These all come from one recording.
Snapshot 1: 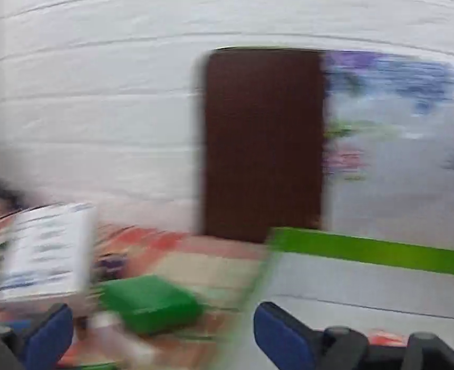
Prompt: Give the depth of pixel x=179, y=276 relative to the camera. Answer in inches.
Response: 14.3 inches

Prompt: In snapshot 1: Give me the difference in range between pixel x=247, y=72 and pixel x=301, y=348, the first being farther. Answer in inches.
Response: 14.1 inches

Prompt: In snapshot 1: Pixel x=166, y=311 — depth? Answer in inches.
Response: 10.6 inches

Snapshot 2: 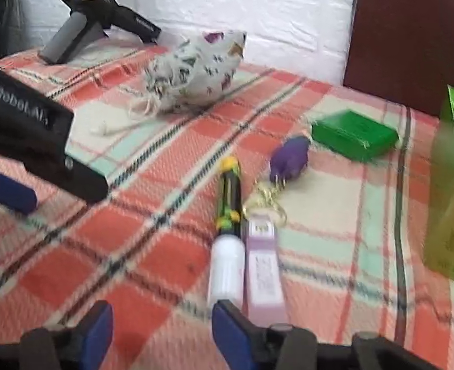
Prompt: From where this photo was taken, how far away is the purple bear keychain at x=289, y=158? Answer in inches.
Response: 11.0 inches

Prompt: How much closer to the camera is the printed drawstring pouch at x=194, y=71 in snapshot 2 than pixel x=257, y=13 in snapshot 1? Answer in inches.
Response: 4.0 inches

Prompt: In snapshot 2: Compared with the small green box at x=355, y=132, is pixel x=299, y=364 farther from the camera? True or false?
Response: false

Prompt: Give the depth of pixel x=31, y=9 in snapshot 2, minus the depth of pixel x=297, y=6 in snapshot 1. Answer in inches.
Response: 10.6 inches

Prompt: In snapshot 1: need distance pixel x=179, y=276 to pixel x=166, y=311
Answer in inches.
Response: 3.7 inches

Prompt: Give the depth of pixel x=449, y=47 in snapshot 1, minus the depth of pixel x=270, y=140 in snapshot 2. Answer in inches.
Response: 2.2 inches

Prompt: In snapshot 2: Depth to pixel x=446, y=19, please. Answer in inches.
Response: 16.9 inches

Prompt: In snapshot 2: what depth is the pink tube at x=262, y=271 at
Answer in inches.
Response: 7.5 inches

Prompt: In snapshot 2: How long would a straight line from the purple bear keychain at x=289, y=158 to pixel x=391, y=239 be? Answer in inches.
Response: 3.6 inches

